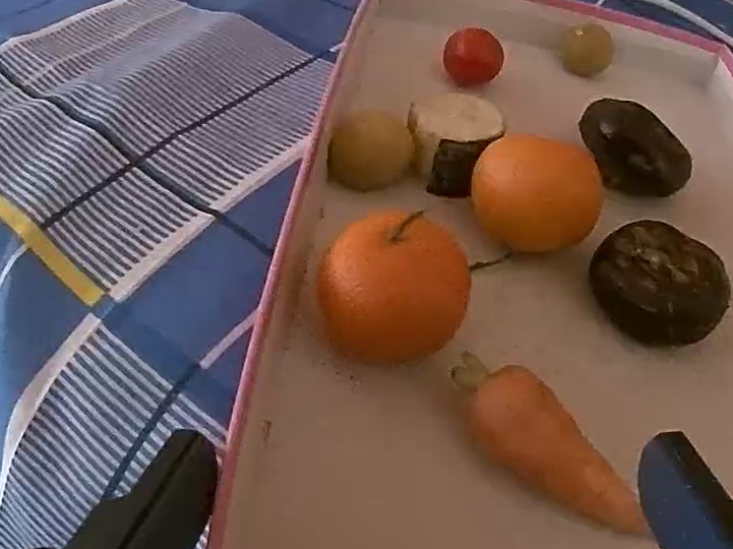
If someone dragged the red tomato at 473,53 to the carrot, would that drag bring the object closer to the camera or farther from it? -> Closer
To get the carrot to the horizontal middle of the wrist-camera image, which way does it need to be moved sideways? -> Left
relative to the carrot, is the red tomato at 473,53 down or up in the photo -> Up
Suppose the fingers open to 0.83 centimetres. Is the carrot narrow enough to slip between them? -> Nope
